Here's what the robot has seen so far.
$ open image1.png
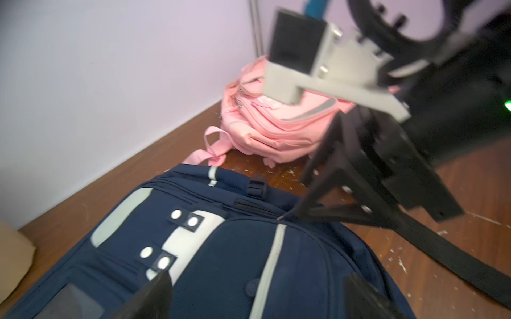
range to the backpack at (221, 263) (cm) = 19.6
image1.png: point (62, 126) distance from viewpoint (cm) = 39.0
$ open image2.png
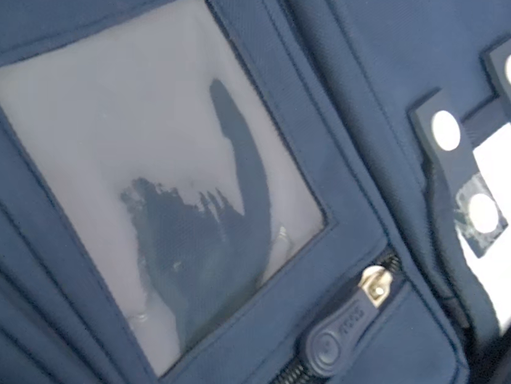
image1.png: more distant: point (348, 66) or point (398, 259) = point (398, 259)
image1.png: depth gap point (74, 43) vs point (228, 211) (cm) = 11.5
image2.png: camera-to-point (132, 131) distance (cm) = 10.3
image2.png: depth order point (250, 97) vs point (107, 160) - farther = point (250, 97)
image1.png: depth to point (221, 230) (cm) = 22.5
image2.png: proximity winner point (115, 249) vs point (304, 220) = point (115, 249)
